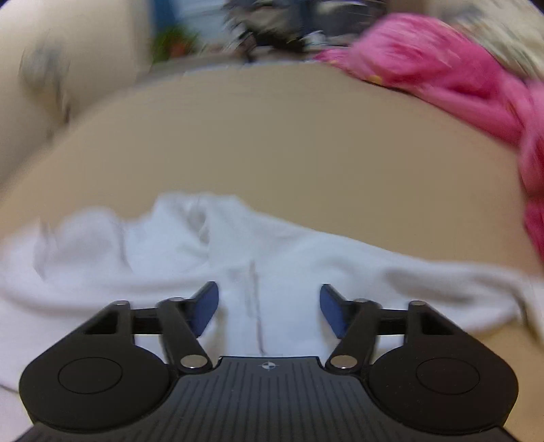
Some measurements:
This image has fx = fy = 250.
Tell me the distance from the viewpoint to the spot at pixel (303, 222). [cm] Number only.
25.6
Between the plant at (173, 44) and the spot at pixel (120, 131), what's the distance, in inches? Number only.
60.1
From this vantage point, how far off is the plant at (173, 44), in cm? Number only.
150.0
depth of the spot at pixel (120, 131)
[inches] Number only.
22.9
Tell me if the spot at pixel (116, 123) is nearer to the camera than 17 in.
no
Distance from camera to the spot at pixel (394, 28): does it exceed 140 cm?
no
